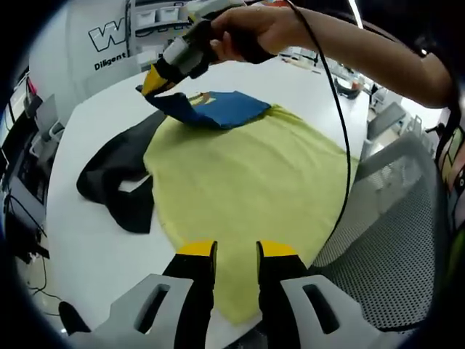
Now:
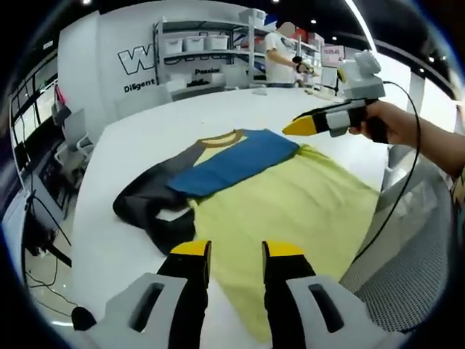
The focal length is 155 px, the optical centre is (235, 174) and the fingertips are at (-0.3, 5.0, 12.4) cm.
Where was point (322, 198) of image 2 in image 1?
[296, 162]
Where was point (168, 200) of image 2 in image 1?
[129, 169]
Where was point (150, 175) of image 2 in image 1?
[112, 146]
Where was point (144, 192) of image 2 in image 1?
[107, 164]
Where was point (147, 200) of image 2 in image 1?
[108, 172]
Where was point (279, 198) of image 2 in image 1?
[249, 161]
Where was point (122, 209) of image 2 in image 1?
[85, 186]
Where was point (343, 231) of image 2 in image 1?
[319, 197]
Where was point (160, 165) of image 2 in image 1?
[122, 134]
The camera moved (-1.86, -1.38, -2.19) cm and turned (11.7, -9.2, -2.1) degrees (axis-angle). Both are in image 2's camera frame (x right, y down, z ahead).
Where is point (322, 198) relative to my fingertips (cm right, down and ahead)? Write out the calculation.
In image 1: (296, 162)
Lens distortion: too large to triangulate
Estimated depth: about 25.4 cm
Right of the camera: about 16.1 cm
Down from the camera: about 4.4 cm
Offset = (right, down, depth) - fingertips = (16.1, 4.4, 25.4) - (-0.3, 5.0, 12.4) = (16.4, -0.6, 13.0) cm
Between the fingers? no
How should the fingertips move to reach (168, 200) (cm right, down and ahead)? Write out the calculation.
In image 1: (129, 169)
Lens distortion: too large to triangulate
Estimated depth: about 24.2 cm
Right of the camera: about -11.4 cm
Down from the camera: about 4.4 cm
Offset = (right, down, depth) - fingertips = (-11.4, 4.4, 24.2) - (-0.3, 5.0, 12.4) = (-11.1, -0.6, 11.8) cm
Between the fingers? no
